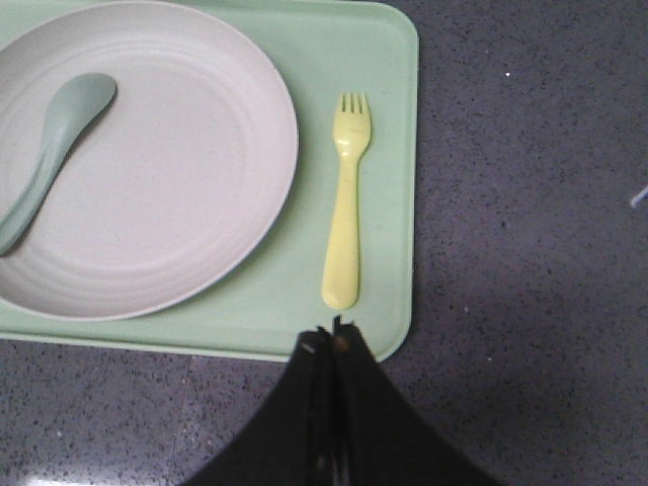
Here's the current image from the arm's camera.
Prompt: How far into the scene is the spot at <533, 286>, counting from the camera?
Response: approx. 31.3 centimeters

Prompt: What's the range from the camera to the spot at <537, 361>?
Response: approx. 29.7 centimeters

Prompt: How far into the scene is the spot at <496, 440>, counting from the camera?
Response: approx. 28.2 centimeters

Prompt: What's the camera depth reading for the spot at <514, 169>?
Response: approx. 34.3 centimeters

